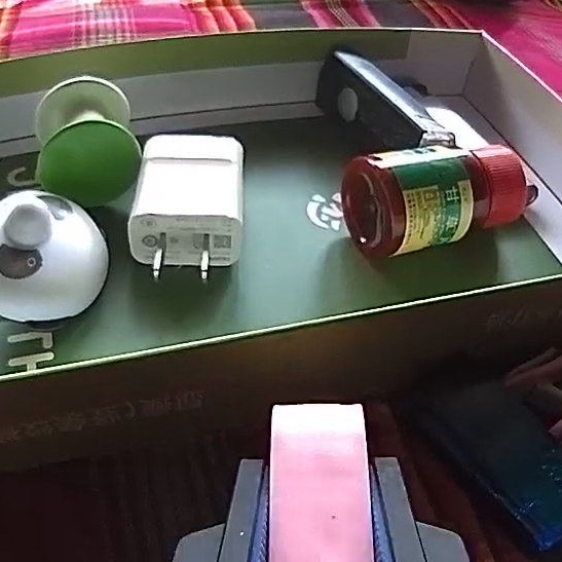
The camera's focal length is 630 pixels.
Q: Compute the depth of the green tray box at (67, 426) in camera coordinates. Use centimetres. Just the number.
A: 12.8
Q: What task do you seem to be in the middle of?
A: It looks like small items are being picked from or placed into an open box.
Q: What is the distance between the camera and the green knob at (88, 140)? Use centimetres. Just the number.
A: 17.8
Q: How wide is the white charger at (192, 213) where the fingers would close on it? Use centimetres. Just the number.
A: 3.2
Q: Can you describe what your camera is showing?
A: A shallow green-lined box holds a white plug-in charger, a small red-capped bottle, a green and white spool-shaped object, a white domed object and a dark object, with a gripper in front and plaid fabric behind.
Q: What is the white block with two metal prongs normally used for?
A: Charging electronic devices from a wall outlet
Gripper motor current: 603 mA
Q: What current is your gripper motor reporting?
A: 603 mA
